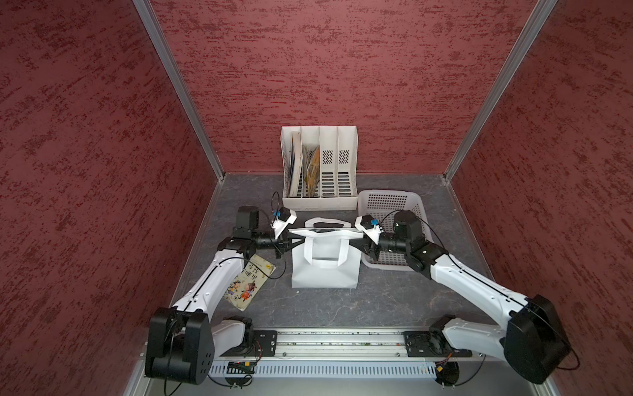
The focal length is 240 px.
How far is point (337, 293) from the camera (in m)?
0.856
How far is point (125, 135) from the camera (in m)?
0.674
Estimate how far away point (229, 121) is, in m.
1.034
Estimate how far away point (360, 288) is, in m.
0.873
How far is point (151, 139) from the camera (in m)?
0.776
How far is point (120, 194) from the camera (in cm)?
65.7
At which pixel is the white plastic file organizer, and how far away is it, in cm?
(316, 162), 104.1 cm
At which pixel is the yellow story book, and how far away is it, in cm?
(311, 158), 96.7 cm
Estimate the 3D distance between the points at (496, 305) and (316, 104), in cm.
85.6
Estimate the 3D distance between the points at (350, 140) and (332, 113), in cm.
14.9
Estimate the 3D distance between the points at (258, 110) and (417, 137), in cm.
71.4
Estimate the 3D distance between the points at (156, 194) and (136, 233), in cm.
14.4
